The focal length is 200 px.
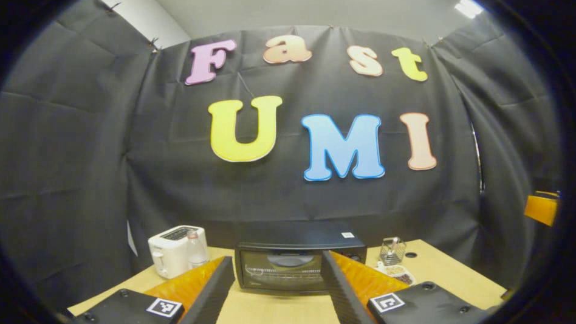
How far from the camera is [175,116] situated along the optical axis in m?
0.856

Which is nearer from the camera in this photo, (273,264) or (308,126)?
(273,264)

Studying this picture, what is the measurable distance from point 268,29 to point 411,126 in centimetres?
106.1

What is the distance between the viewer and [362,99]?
2.889 feet

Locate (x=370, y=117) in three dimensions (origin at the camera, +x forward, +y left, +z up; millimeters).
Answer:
(862, -404, 248)

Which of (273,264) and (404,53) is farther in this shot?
(404,53)

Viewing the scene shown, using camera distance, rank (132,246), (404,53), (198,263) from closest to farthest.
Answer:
(198,263), (132,246), (404,53)

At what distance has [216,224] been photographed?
792mm

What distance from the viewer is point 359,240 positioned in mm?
476

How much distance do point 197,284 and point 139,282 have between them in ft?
2.083

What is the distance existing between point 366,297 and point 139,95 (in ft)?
4.495

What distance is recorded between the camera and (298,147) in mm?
841

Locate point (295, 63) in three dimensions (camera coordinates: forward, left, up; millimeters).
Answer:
(911, -51, 593)

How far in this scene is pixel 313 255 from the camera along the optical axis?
43.4 cm

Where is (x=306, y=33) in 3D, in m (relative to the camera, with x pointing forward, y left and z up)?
(0.953, -0.135, 0.900)

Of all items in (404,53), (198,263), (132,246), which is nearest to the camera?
(198,263)

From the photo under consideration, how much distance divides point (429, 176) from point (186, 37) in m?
3.313

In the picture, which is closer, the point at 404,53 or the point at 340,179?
the point at 340,179

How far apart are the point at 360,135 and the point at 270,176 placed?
460 mm

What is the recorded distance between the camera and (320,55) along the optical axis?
0.921m

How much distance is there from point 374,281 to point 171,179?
36.96 inches

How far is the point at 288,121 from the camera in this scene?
860 millimetres

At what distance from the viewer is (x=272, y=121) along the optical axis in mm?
847
